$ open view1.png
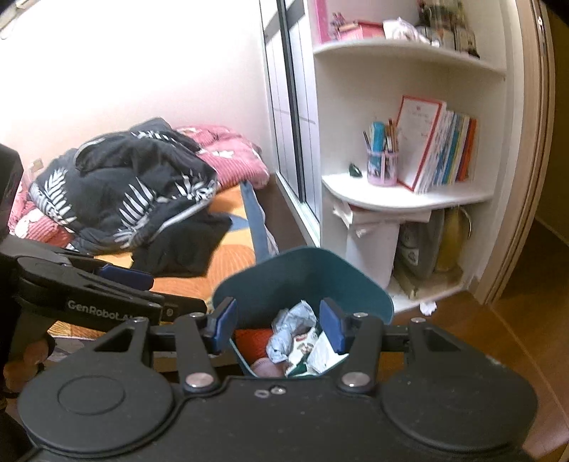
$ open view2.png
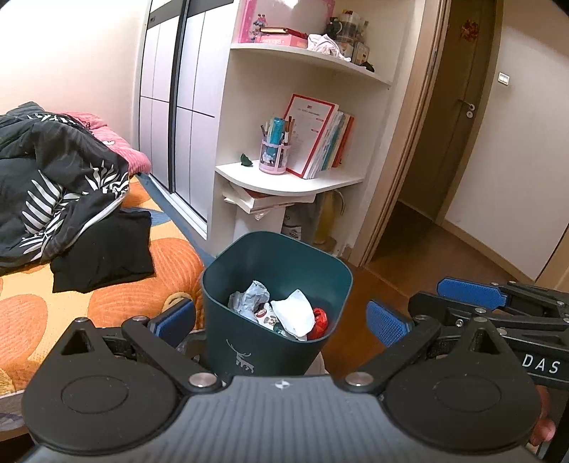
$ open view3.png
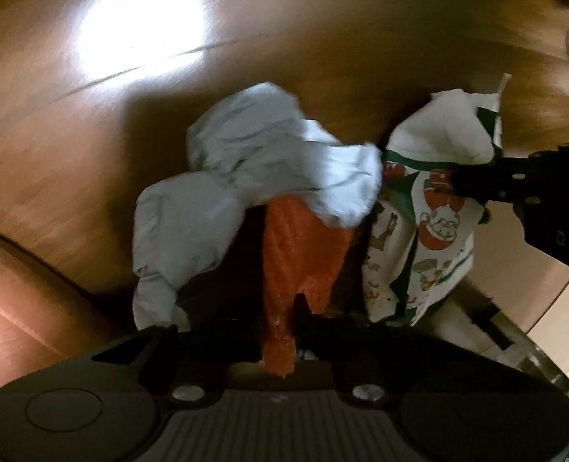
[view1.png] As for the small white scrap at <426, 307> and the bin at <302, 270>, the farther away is the small white scrap.
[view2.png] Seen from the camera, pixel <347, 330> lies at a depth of 91.8 centimetres.
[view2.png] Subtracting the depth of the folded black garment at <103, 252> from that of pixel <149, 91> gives 76.9 centimetres.
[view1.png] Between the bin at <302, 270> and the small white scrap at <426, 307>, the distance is 62.8 centimetres.
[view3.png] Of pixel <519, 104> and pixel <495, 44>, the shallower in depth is pixel <495, 44>.
